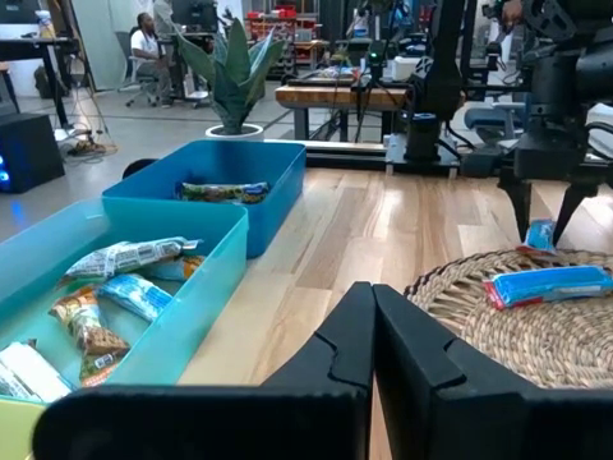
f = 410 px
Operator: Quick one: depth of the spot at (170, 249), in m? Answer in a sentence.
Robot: From the viewpoint of this photo, the spot at (170, 249) is 0.417 metres away.
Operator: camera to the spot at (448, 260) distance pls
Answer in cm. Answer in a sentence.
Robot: Looking through the camera, the spot at (448, 260) is about 44.6 centimetres away.
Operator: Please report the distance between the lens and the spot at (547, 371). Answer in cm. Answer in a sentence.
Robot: Looking through the camera, the spot at (547, 371) is about 28.2 centimetres away.
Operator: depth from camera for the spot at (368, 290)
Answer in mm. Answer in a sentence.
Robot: The range from the camera to the spot at (368, 290) is 97 millimetres.
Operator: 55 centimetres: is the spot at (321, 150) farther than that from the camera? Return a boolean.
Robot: True
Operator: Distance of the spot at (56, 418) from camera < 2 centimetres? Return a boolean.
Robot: False
